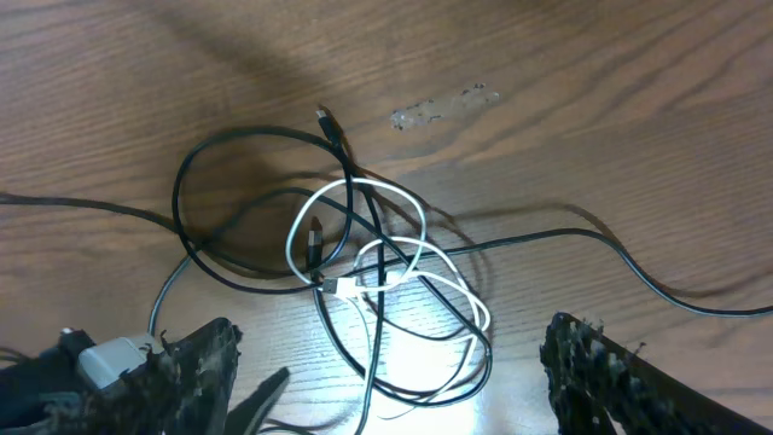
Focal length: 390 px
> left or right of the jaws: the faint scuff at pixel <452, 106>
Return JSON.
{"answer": "right"}
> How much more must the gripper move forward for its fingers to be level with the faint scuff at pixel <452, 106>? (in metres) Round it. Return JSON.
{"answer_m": 0.23}
